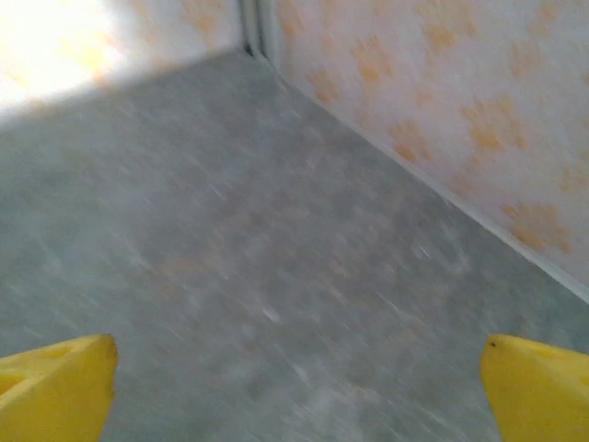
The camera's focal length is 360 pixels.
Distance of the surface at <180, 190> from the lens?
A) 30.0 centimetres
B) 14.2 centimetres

A) 30.0 centimetres

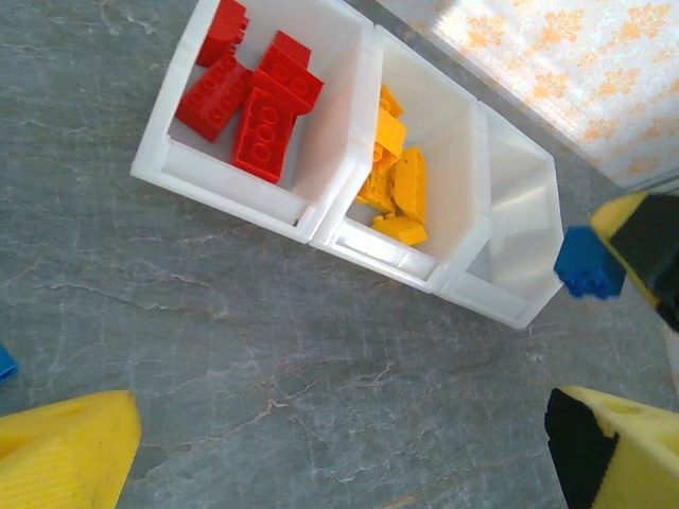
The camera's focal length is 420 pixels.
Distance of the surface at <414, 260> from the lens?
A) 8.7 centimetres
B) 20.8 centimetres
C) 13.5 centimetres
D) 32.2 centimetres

D) 32.2 centimetres

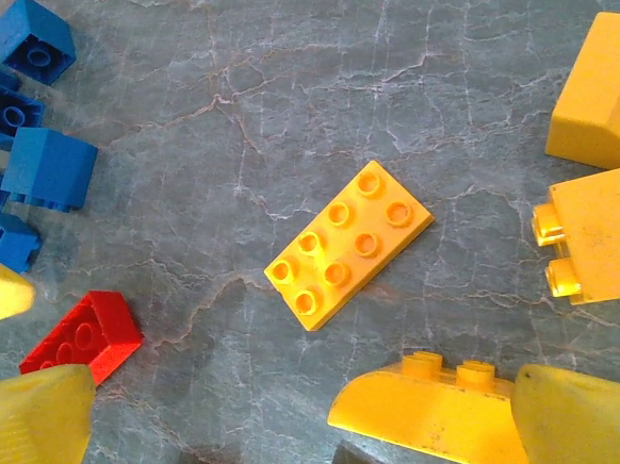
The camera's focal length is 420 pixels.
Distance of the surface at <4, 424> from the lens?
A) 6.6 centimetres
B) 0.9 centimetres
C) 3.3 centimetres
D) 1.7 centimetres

A) 6.6 centimetres

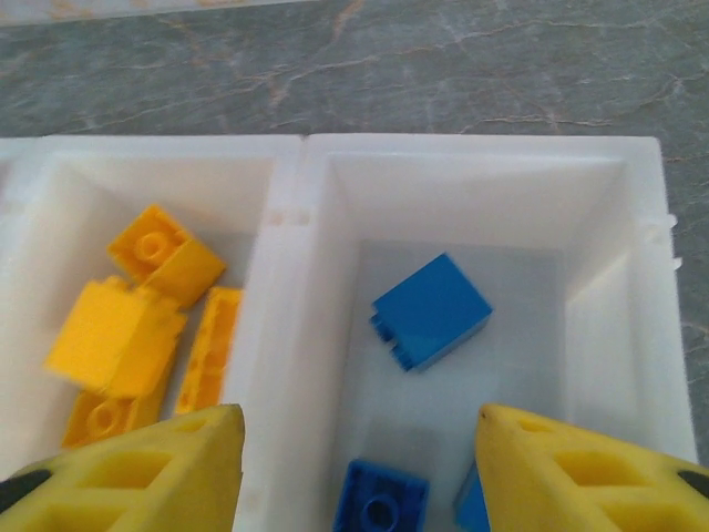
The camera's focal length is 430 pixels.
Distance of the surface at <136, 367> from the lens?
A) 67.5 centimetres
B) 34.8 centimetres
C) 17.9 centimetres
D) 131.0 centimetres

C) 17.9 centimetres

